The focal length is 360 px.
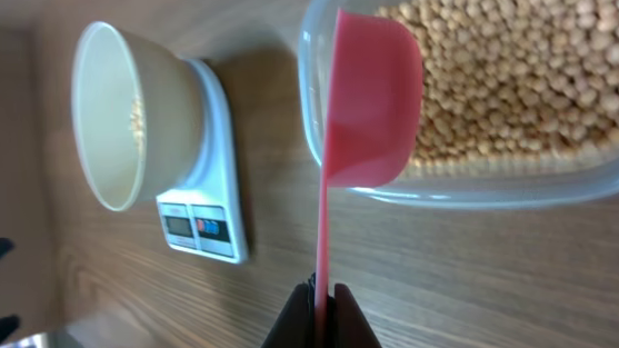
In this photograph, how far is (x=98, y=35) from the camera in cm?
33.7

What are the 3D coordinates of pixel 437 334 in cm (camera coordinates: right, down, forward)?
(8.6, 10.7, 23.9)

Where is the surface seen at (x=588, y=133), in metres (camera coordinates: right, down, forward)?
(0.117, -0.017, 0.145)

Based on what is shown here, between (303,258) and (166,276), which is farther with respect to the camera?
(166,276)

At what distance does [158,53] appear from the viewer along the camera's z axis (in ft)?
1.004

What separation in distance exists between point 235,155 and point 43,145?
0.818 m

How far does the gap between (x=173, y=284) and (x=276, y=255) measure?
0.234m

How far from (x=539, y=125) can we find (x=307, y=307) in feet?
0.473

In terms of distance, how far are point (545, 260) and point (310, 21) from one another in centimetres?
18.2

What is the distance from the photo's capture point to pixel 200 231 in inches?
15.88

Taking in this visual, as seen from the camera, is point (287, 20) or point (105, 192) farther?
point (105, 192)

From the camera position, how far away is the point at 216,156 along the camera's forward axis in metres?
0.354

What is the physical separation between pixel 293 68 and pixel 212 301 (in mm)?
294

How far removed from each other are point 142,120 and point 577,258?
0.956 ft

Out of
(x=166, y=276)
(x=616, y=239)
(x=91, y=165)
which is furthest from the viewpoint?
(x=166, y=276)

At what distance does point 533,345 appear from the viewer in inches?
7.82

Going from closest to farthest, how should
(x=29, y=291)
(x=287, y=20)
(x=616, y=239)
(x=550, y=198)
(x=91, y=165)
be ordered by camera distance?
(x=550, y=198)
(x=616, y=239)
(x=287, y=20)
(x=91, y=165)
(x=29, y=291)

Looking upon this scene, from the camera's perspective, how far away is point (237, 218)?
360 mm

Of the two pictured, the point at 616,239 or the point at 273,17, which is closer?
the point at 616,239

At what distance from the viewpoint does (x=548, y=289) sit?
0.626 feet

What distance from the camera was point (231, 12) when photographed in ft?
1.159

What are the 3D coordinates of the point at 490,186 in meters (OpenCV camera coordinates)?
(0.072, 0.005, 0.141)

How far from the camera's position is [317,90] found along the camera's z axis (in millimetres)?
199
